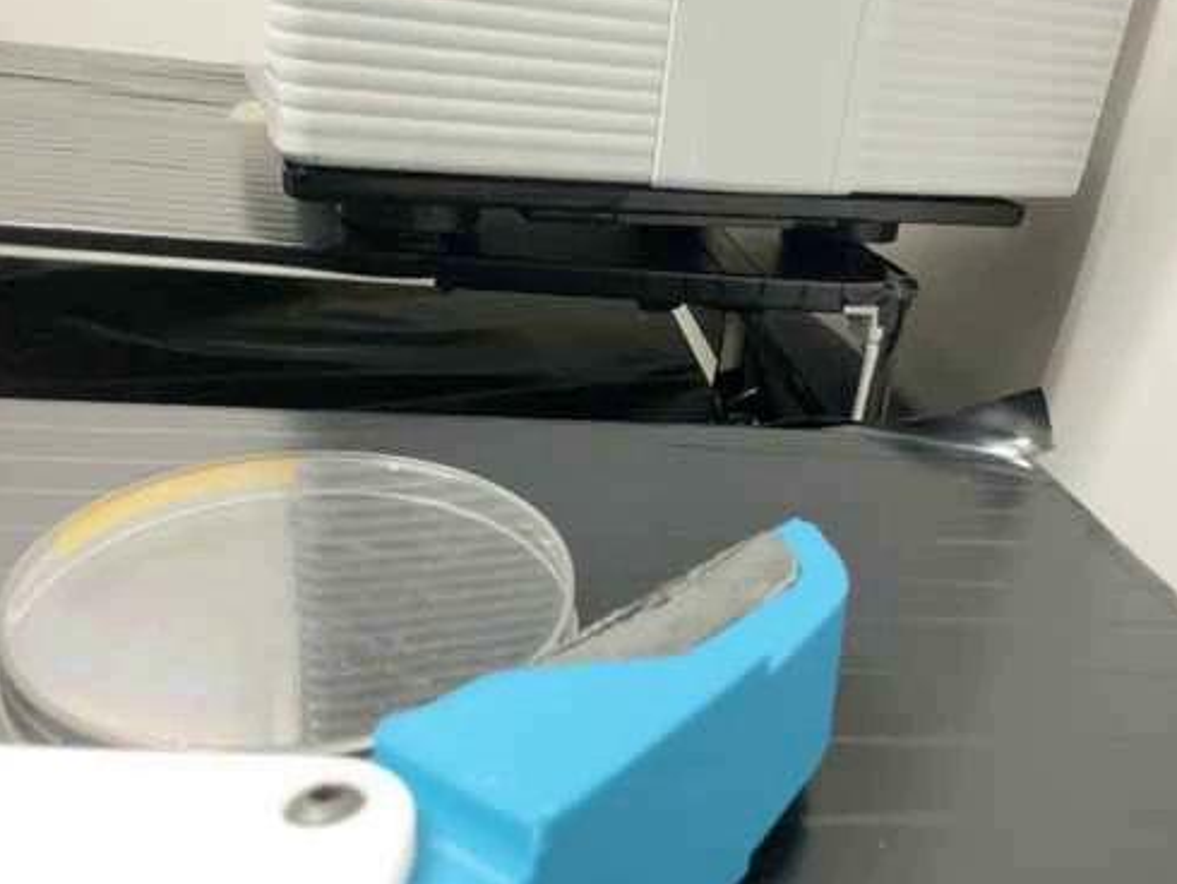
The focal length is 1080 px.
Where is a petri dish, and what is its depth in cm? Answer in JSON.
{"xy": [265, 599], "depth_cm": 19.2}
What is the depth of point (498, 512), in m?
0.224
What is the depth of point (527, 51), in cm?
35.6
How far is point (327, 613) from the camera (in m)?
0.190
